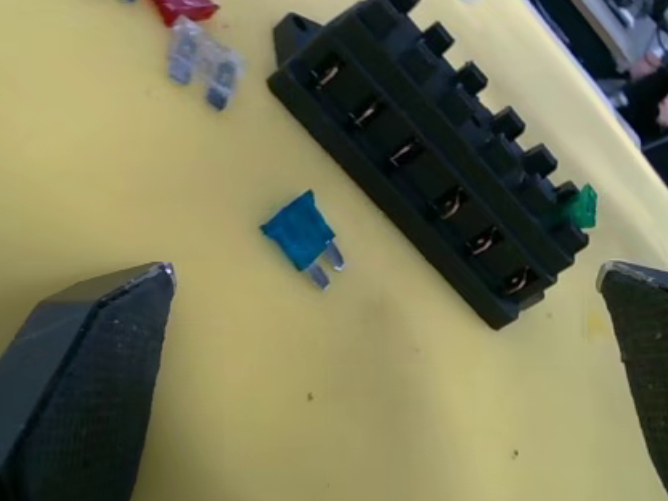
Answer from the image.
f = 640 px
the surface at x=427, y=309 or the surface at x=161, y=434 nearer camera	The surface at x=161, y=434.
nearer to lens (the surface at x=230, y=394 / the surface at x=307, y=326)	The surface at x=230, y=394.
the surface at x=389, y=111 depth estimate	0.161 m.
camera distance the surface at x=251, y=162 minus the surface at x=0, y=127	0.042 m.
